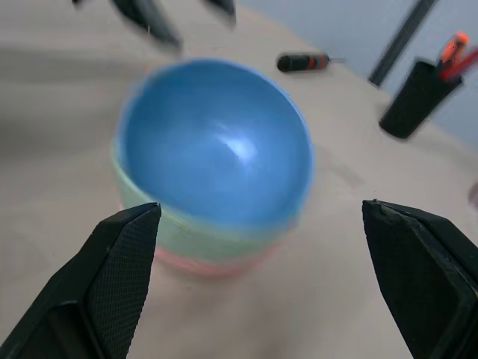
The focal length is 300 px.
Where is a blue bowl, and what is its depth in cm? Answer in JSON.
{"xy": [214, 142], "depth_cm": 25.7}
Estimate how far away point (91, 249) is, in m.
0.068
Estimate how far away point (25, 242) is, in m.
0.212
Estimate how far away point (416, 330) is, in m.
0.070
